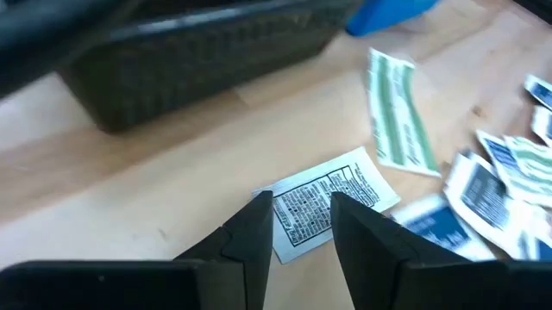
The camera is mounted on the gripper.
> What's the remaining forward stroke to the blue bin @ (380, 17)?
12.2 cm.
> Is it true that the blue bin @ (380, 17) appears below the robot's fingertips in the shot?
No.
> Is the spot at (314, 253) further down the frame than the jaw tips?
Yes.
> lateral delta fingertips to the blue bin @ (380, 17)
Right by 6.2 cm.
